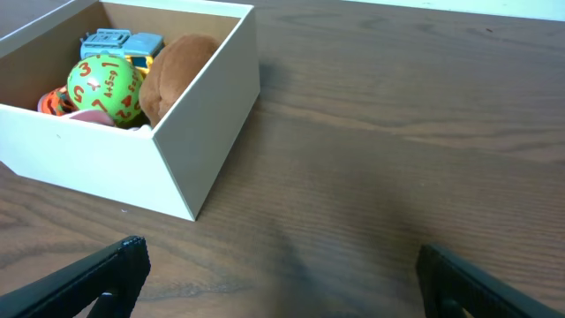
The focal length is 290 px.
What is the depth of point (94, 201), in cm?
25.5
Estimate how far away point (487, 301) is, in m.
0.066
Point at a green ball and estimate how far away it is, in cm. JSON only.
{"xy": [104, 79], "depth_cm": 25.5}
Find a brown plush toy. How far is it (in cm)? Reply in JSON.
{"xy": [179, 62], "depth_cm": 24.5}
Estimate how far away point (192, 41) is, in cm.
26.2
